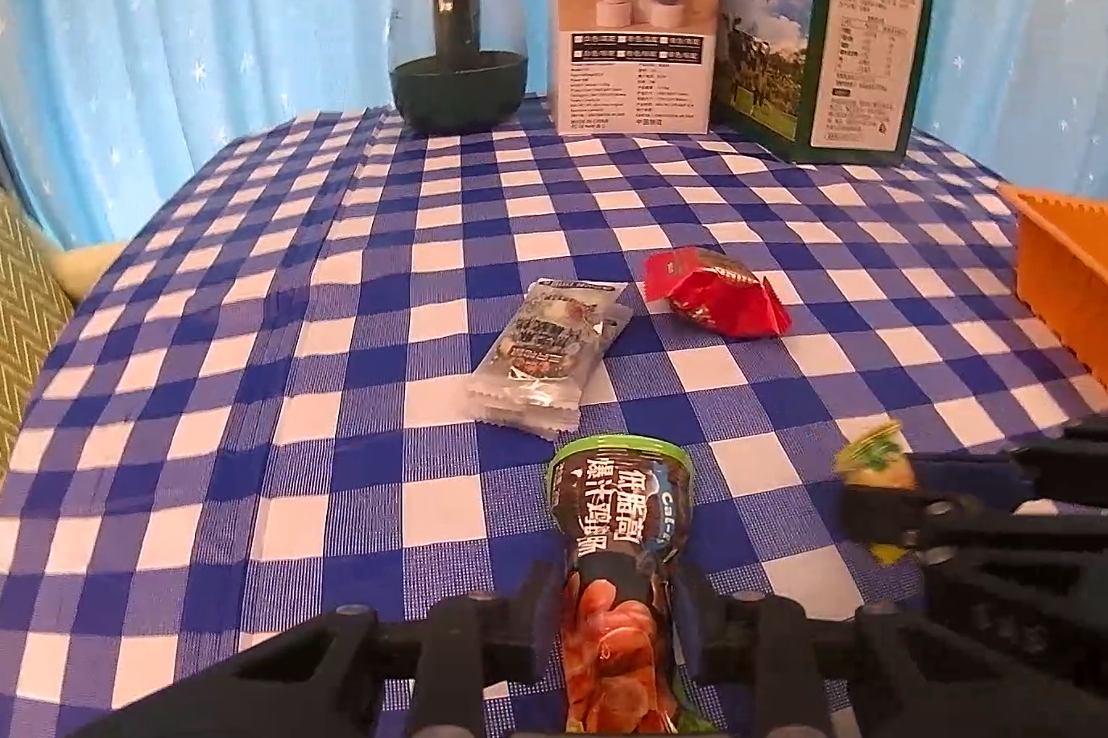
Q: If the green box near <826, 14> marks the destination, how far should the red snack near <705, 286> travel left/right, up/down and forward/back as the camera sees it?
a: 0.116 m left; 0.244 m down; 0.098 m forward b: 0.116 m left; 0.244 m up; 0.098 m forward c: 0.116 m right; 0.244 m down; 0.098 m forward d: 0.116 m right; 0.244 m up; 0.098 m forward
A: d
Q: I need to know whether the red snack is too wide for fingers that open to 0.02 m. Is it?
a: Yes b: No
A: a
